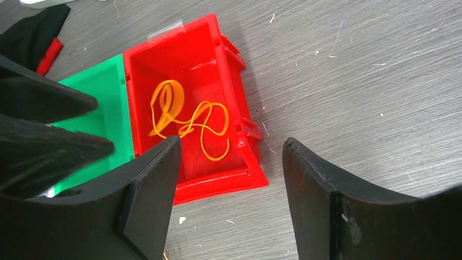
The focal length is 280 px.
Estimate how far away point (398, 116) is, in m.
0.274
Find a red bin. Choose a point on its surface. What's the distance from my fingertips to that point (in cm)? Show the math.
Where the fingertips would meet: at (229, 143), depth ≈ 14.9 cm
Red bin: at (190, 55), depth ≈ 33.9 cm
Ahead = object depth - fingertip depth = 33.9 - 14.9 = 19.0 cm
Right of the fingertips ≈ -5.2 cm
Down from the fingertips ≈ -8.4 cm
Straight-line distance = √(ahead² + right² + down²) = √(19.0² + (-5.2)² + (-8.4)²) = 21.4 cm
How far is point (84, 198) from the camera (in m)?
0.066
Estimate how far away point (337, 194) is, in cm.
7.3
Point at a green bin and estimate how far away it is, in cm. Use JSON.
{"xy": [100, 81], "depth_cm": 34.7}
